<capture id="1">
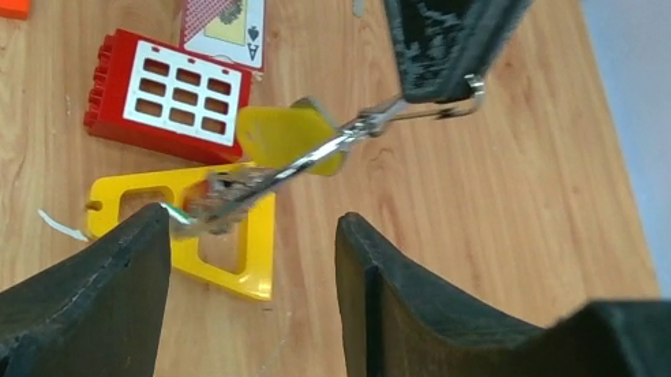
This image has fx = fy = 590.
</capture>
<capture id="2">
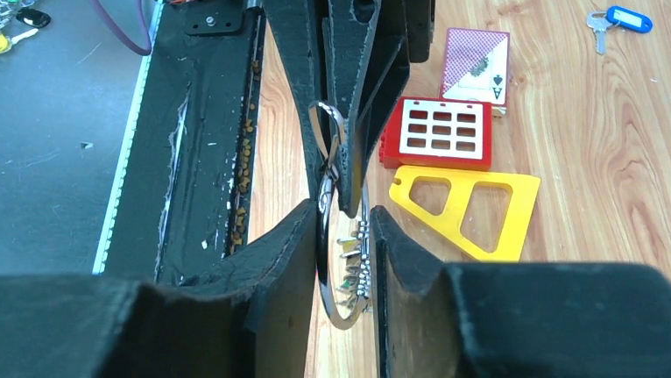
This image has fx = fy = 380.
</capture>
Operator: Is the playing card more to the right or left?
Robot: Right.
